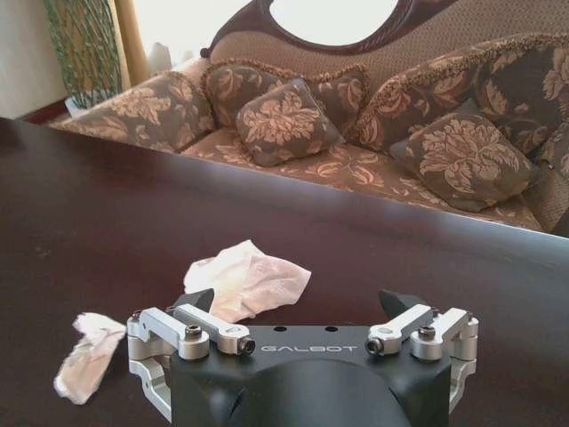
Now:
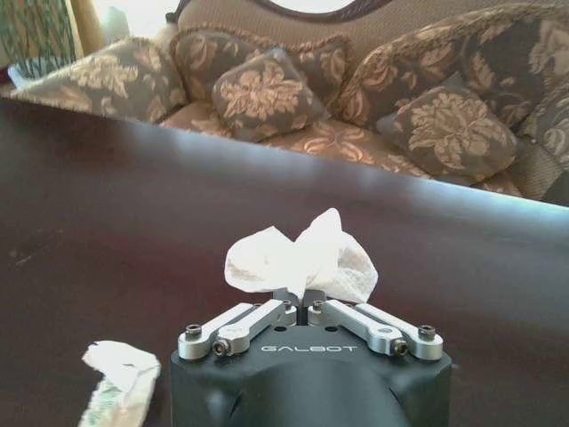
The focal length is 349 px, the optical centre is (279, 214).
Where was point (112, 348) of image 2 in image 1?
[95, 317]
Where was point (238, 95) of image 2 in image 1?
[259, 122]
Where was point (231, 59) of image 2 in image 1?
[255, 89]
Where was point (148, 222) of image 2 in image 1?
[142, 229]
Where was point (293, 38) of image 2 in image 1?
[314, 70]
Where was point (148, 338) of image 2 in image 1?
[124, 314]
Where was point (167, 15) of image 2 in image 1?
[202, 50]
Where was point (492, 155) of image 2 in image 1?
[503, 180]
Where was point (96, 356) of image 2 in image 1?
[82, 322]
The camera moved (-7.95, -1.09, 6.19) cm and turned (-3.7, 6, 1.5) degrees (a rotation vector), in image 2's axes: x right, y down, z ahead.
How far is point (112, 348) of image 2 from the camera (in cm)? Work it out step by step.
In image 1: (95, 317)
Lens distortion: small
With the camera's turn undone = (95, 317) rotated by (3.7, -6, -1.5) degrees = (52, 304)
Disparity in x = 52 - 112 = -60 px
Pixels from centre = 52 - 279 = -227 px
Depth = (focal length * move right - pixels from centre * move ahead) / disparity = (349 * (-7.95) - (-227) * 6.19) / (-60) = (-2774.55 - (-1405.13)) / (-60) = -1369.42 / (-60) = 22.8 cm
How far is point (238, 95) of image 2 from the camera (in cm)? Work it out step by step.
In image 1: (259, 122)
Lens distortion: small
With the camera's turn undone = (259, 122) rotated by (3.7, -6, -1.5) degrees = (218, 97)
Disparity in x = 218 - 238 = -20 px
Pixels from centre = 218 - 279 = -61 px
Depth = (focal length * move right - pixels from centre * move ahead) / disparity = (349 * (-7.95) - (-61) * 6.19) / (-20) = (-2774.55 - (-377.59)) / (-20) = -2396.96 / (-20) = 119.8 cm
